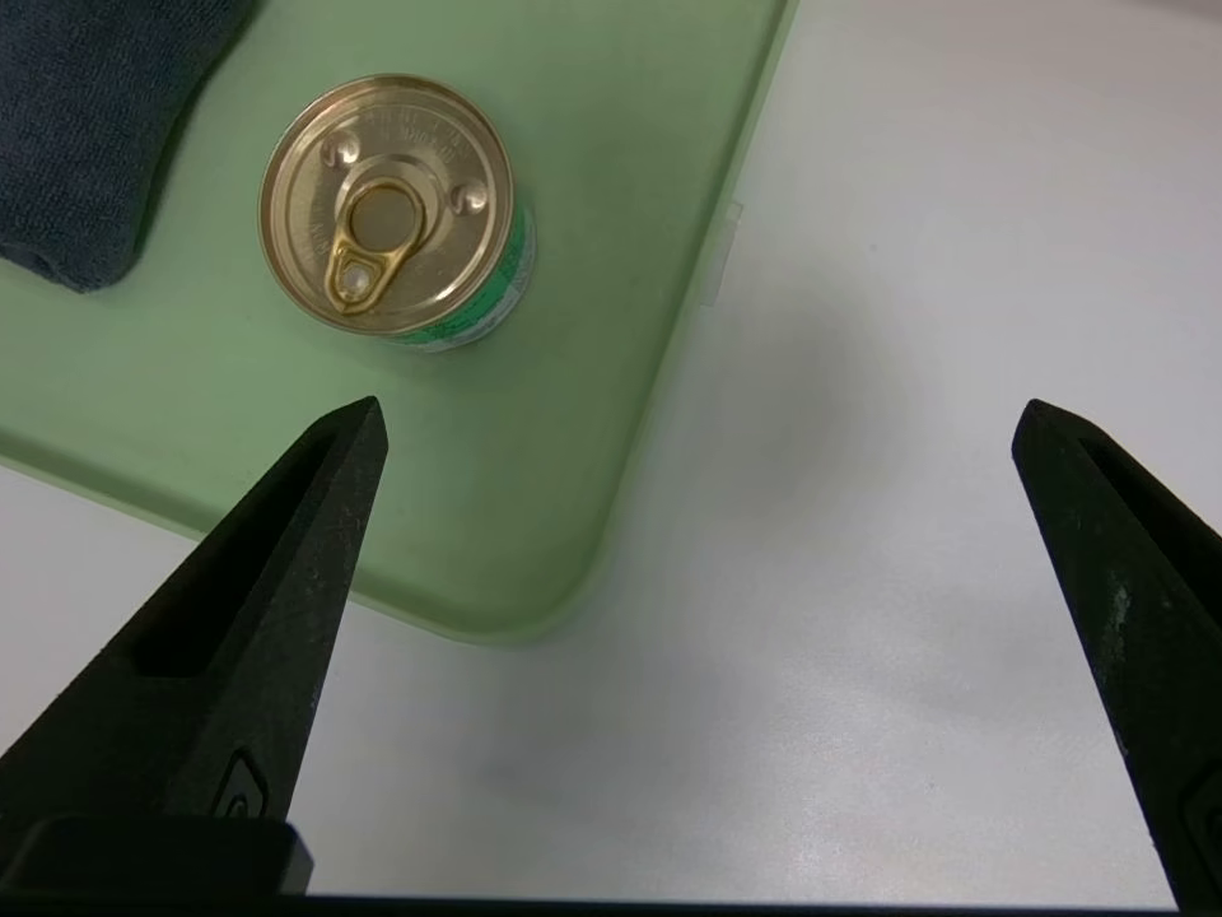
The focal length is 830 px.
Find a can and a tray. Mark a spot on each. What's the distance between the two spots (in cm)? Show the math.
Can: pixel (395, 214), depth ≈ 20.5 cm
Tray: pixel (135, 390), depth ≈ 24.7 cm
Difference across the image ≈ 9.9 cm
Depth difference = 24.7 - 20.5 = 4.2 cm
Total distance = √(difference across the image² + depth difference²) = √(9.9² + 4.2²) = 10.8 cm
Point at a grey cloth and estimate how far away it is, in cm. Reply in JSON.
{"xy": [55, 80], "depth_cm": 20.7}
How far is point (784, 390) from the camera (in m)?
0.228
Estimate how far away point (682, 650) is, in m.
0.227
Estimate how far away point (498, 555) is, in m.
0.233
